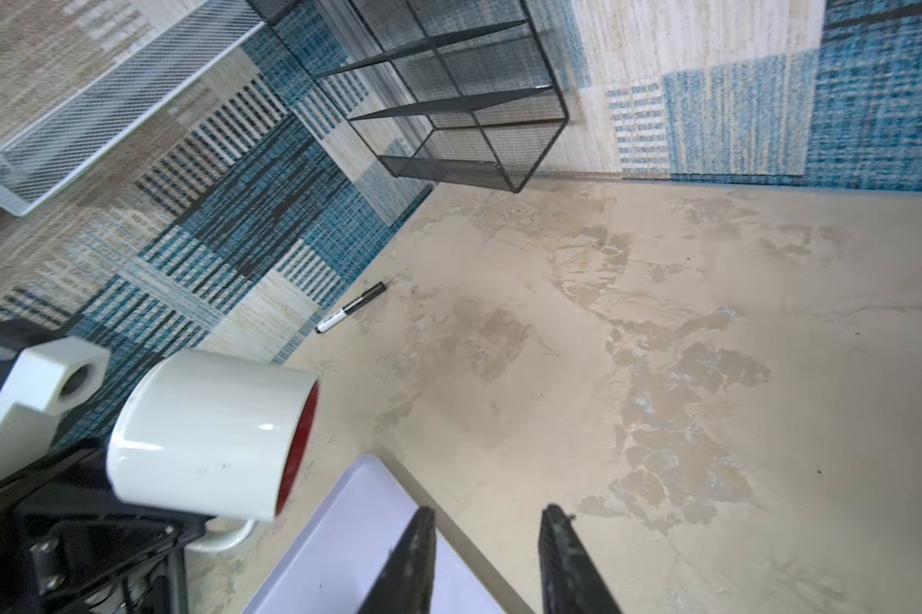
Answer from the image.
(1) Judging by the camera image, is 'the gripper is not to the right of the white mug' false or true?
A) false
B) true
Solution: A)
(2) If the camera turned away from the white mug by mistake, from which edge of the view would the white mug leave, left or right?
A) left
B) right
Solution: A)
(3) Suppose a robot must pull the handle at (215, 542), not push it, so it ends up further off-centre in the image. Which side of the handle should the gripper hold, right or left?
A) right
B) left
Solution: B)
